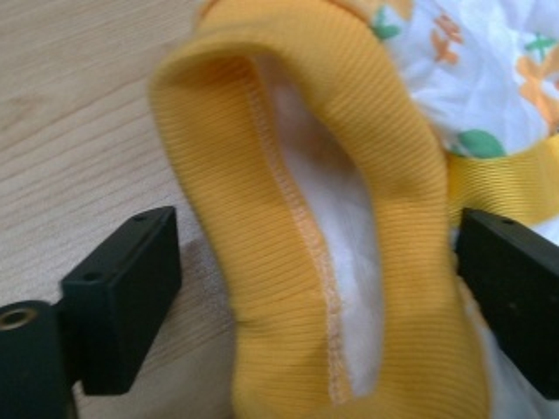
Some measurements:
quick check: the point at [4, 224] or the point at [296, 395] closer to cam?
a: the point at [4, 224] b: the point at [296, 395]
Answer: b
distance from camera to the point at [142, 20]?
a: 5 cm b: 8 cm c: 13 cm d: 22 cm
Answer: c
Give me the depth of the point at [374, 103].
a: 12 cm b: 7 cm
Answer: b
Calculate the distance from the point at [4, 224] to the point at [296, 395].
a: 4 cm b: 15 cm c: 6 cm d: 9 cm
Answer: d
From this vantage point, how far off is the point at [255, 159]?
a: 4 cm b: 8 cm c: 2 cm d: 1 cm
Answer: b
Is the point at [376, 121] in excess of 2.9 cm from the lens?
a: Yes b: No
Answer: a
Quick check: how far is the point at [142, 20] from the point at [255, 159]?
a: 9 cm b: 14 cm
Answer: a
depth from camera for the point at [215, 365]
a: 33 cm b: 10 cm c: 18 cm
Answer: b
